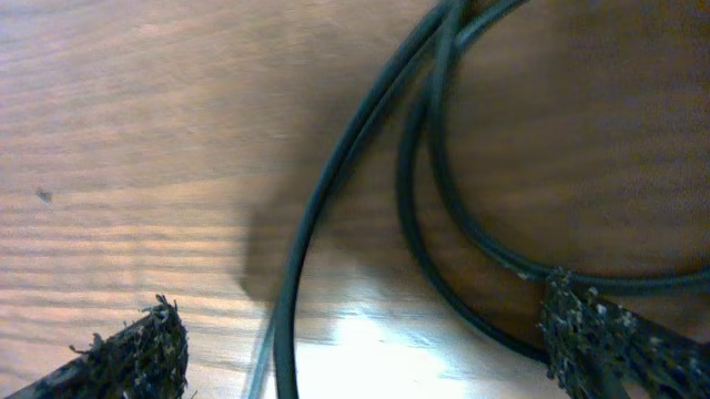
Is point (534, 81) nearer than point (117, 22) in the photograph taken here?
Yes

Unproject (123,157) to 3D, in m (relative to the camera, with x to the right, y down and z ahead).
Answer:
(-0.082, -0.014, 0.129)

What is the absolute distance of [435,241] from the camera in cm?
10.3

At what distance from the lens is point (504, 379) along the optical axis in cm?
10.0

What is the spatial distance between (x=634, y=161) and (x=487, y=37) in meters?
0.05

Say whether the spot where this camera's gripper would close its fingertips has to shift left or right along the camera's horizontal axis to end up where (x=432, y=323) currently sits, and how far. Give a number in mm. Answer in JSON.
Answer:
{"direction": "right", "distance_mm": 23}

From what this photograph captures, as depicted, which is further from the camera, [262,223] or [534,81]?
[262,223]

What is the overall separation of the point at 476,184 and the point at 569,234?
27 millimetres

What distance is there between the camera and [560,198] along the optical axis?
0.310 ft

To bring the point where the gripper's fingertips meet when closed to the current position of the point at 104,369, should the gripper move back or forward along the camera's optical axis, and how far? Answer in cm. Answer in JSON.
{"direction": "back", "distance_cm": 2.7}

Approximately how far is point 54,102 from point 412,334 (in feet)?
0.50

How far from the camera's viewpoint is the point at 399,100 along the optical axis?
10.4cm

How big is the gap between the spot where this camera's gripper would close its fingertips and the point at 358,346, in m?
0.02

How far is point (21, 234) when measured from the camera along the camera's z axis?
0.14 meters

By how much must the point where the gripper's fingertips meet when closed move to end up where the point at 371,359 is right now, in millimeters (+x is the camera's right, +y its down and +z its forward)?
(6, 14, 14)

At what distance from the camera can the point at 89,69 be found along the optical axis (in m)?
0.13

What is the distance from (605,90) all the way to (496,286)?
0.191 feet

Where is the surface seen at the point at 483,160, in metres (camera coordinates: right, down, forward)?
(0.036, -0.010, 0.099)

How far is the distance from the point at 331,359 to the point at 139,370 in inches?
2.13

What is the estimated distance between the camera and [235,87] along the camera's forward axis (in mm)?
116

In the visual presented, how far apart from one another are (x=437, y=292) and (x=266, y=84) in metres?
0.08

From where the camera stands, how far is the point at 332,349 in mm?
112

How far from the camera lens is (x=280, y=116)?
113mm

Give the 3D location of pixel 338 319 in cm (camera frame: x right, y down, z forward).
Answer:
(-0.4, 3.8, 11.1)
